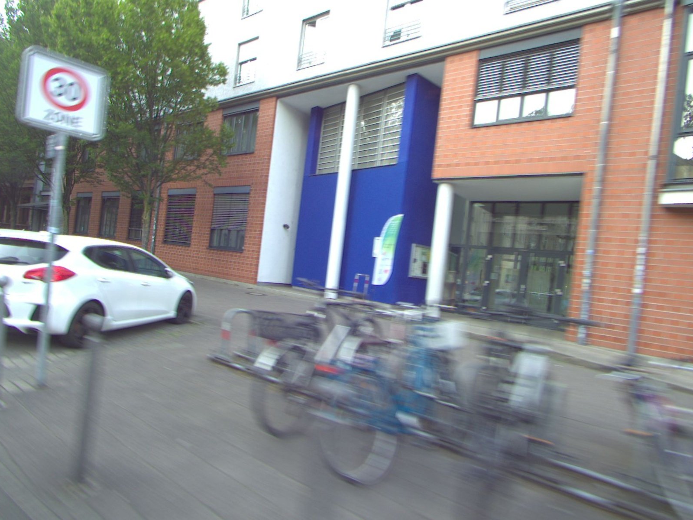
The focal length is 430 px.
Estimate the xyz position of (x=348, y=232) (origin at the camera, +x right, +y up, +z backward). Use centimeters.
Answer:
(5, 91, -1449)

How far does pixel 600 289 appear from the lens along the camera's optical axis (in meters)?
9.47

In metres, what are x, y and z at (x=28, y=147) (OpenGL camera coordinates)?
(-12.43, 4.24, -16.10)

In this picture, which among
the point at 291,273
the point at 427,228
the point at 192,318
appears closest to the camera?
the point at 192,318

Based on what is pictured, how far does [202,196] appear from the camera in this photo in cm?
1824

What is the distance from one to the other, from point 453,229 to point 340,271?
413cm

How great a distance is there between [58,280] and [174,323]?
297 centimetres

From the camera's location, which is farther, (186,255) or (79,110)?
(186,255)

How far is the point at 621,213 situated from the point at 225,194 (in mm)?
13560

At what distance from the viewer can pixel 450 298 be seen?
14384 millimetres

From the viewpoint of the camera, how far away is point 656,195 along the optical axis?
9078 mm

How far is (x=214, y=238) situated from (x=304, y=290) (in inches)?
198

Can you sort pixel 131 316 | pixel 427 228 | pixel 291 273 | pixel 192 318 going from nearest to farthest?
pixel 131 316 → pixel 192 318 → pixel 427 228 → pixel 291 273

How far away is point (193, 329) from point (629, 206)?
29.9 ft

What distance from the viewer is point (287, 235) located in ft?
56.1

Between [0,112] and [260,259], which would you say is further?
[0,112]

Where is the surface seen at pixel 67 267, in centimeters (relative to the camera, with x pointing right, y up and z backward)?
(-362, -9, -534)

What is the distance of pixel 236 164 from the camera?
56.0 ft

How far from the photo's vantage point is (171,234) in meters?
19.8

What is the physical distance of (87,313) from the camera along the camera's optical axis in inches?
222

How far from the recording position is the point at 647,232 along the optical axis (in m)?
8.98

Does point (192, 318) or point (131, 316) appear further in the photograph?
point (192, 318)

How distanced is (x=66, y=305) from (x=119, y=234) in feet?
64.2
